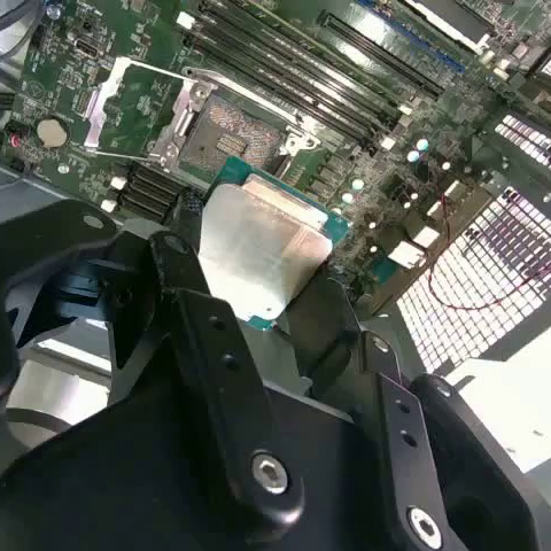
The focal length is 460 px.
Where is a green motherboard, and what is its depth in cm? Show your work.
Pixel: (357, 102)
Edges: (4, 147), (472, 147)
Apparent size = 472 − 4 = 468 px
True size ≈ 32.9 cm
Distance from the camera = focal length × true size ÷ apparent size = 460 × 32.9 ÷ 468 = 32.3 cm
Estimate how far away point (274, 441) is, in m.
0.067
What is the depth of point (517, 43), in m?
0.271
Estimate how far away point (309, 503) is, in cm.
6.8
